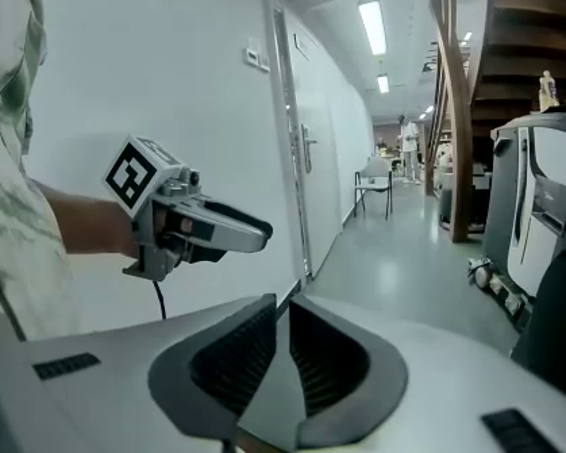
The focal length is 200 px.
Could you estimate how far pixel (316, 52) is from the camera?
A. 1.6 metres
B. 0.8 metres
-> A
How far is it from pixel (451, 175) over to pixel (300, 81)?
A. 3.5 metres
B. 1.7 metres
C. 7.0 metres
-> B
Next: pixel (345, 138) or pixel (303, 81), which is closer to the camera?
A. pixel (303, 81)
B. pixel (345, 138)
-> A
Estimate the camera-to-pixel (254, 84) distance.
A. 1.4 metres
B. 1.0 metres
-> B
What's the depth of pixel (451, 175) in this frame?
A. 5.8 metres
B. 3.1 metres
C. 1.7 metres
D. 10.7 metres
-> C
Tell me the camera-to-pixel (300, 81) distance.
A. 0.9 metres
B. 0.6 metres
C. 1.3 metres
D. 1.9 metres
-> C
